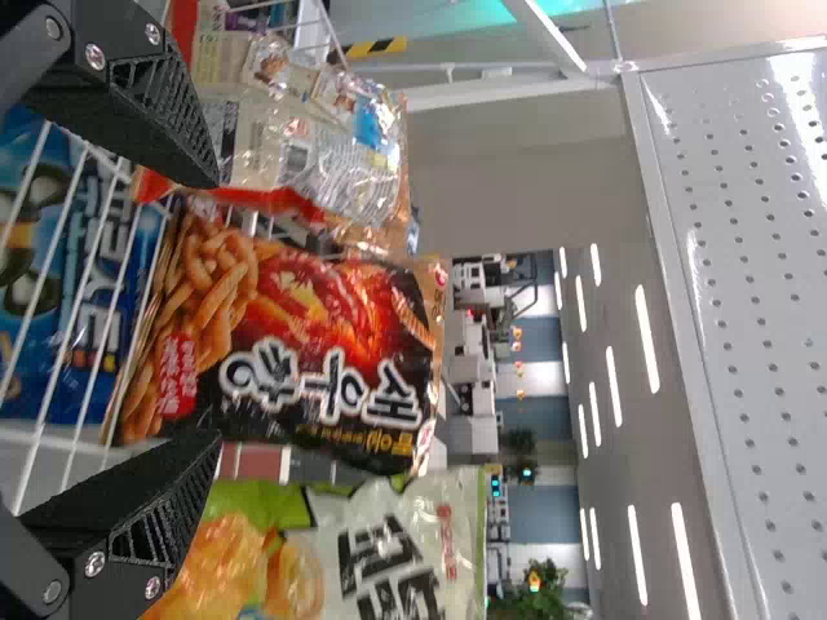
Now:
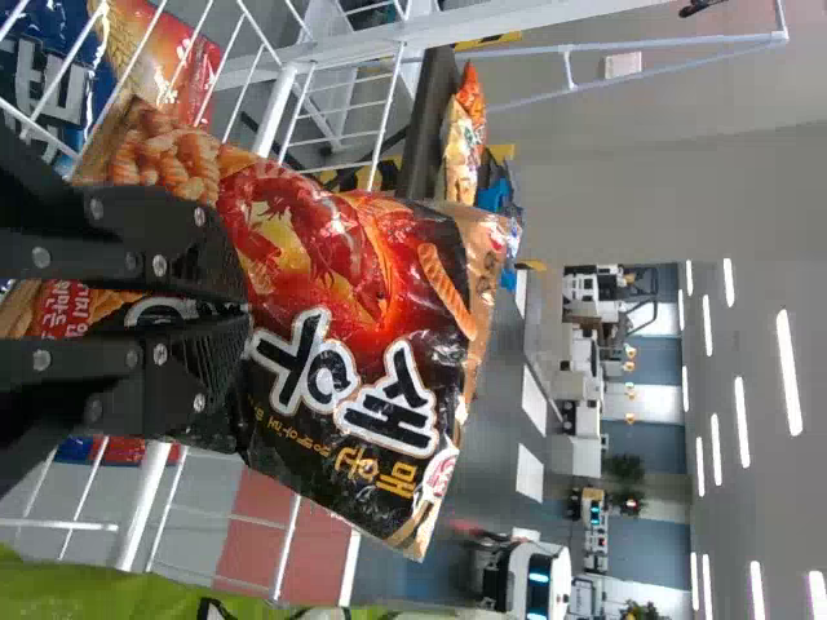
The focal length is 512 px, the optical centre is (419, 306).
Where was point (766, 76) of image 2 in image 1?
[611, 94]
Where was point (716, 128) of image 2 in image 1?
[576, 137]
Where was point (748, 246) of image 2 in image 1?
[607, 234]
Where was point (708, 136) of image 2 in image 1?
[570, 143]
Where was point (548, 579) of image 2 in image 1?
hidden
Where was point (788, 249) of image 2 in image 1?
[638, 236]
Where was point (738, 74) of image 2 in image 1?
[590, 91]
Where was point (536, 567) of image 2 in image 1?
hidden
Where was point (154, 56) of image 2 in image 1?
hidden
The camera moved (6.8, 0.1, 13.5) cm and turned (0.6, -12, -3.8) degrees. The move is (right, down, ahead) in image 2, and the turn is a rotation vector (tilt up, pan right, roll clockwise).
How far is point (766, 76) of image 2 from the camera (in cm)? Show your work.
Same point in image 1: (611, 94)
Lens distortion: small
With the camera's turn undone = (611, 94) rotated by (-0.6, 12, 3.8) degrees = (760, 95)
Disparity in y = 95 − 76 = 19 px
Pixels from centre = 95 − 306 = -211 px
Depth = (focal length × move down − pixels from centre × move ahead) / disparity = (512 × 0.1 − (-211) × 13.5) / 19 = (51.2 − (-2848.5)) / 19 = 2899.7 / 19 = 152.6 cm
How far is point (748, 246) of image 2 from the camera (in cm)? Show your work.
Same point in image 1: (607, 234)
Lens distortion: small
With the camera's turn undone = (607, 234) rotated by (-0.6, 12, 3.8) degrees = (745, 250)
Disparity in y = 250 − 246 = 4 px, too small to triangulate
Depth ≈ 195.2 cm
